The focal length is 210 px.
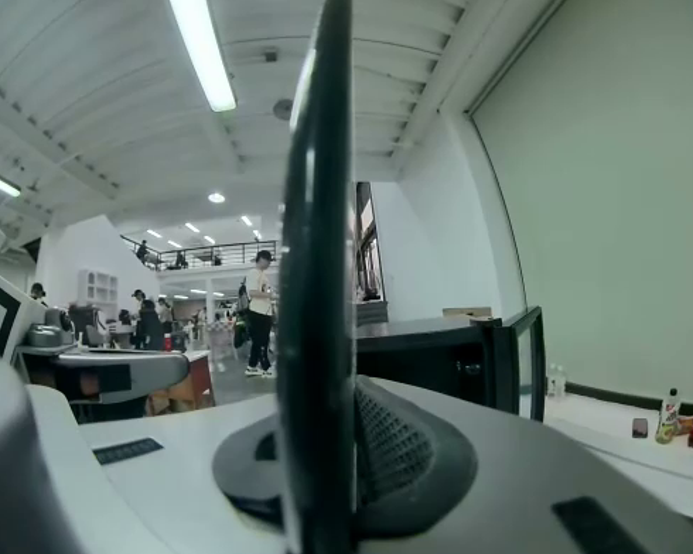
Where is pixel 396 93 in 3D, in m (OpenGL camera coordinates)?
(0.490, 1.801, -1.691)

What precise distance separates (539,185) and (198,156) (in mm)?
3420

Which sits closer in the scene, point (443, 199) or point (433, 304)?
point (443, 199)

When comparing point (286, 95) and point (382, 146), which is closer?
point (286, 95)

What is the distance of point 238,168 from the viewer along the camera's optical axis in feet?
7.906

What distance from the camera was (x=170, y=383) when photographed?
0.424ft

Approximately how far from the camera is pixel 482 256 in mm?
1420

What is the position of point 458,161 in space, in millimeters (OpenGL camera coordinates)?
(933, 956, -1530)

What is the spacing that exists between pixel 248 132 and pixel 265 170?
1.863ft

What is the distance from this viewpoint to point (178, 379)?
134mm

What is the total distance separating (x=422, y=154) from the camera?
6.839 feet

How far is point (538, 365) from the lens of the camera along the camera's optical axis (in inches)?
21.11

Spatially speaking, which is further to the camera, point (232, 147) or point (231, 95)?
point (232, 147)

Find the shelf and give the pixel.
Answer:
[99, 287]

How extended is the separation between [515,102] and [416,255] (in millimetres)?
1838

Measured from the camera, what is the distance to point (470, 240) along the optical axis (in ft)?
5.066

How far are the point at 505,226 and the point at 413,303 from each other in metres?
1.569

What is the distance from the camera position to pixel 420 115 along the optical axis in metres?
1.804
